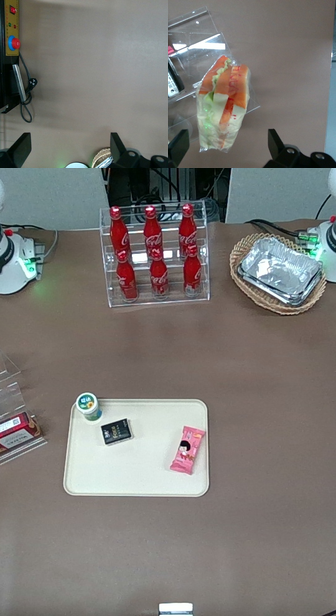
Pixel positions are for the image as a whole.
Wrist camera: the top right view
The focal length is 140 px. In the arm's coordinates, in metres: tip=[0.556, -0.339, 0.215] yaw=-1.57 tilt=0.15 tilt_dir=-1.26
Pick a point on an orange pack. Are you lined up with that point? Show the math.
Orange pack: pixel (224, 105)
Where the gripper would land: (229, 130)
Gap right in the image ~ -0.006 m
Gap up in the image ~ 0.031 m
Image right, in the arm's axes = (cos(yaw), sin(yaw)) = (cos(-1.57), sin(-1.57)) = (0.001, -1.000)
Image up, in the arm's axes = (-sin(yaw), cos(yaw)) = (1.000, 0.001)
Move = gap right * image right + gap up * image up = -0.006 * (0.001, -1.000) + 0.031 * (1.000, 0.001) = (0.031, 0.006) m
Target = tip + move = (0.556, -0.339) + (0.031, 0.006) = (0.587, -0.333) m
Distance to move = sqrt(0.031**2 + 0.006**2) = 0.032 m
Lined up (within 0.02 m)? 0.032 >= 0.02, so no
